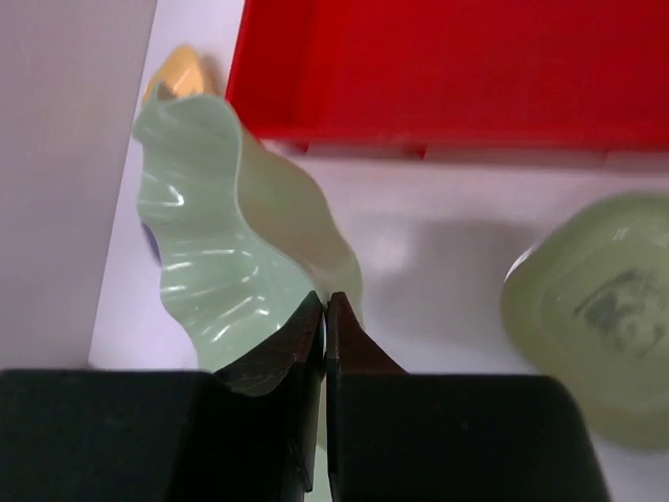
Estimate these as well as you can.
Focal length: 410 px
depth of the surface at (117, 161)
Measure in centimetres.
70.5

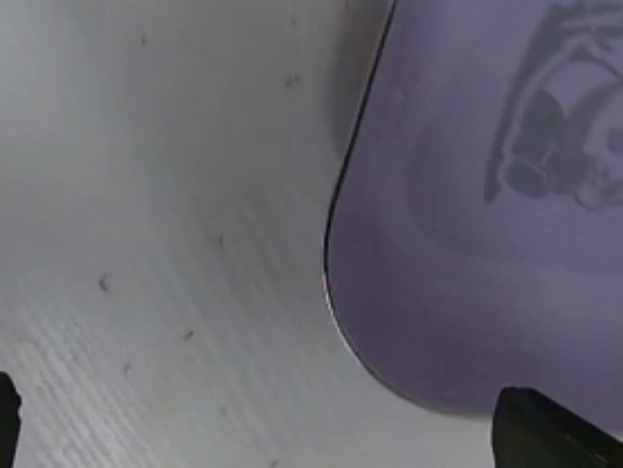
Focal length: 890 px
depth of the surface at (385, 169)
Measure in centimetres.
21.5

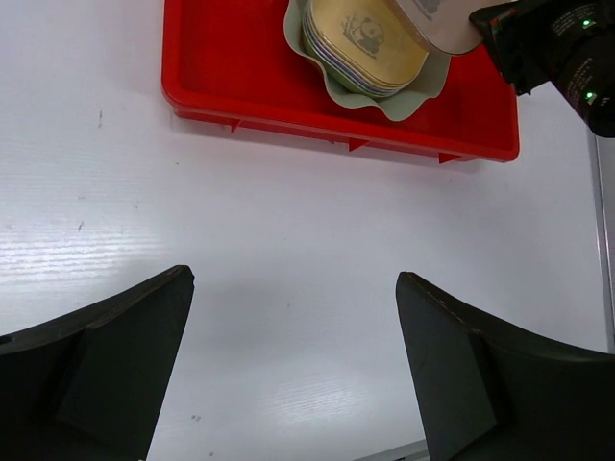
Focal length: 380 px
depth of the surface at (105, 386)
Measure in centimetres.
8.8

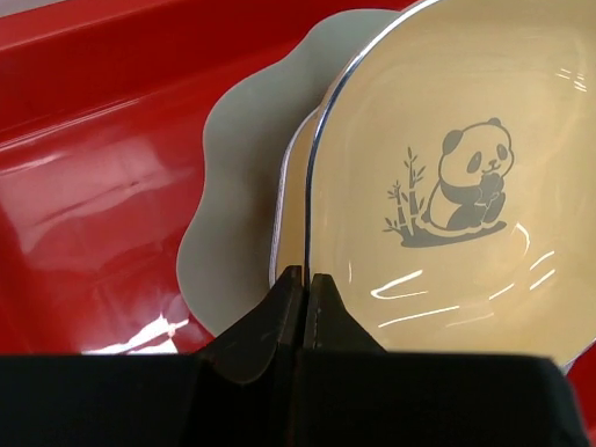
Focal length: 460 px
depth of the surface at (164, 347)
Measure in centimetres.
25.4

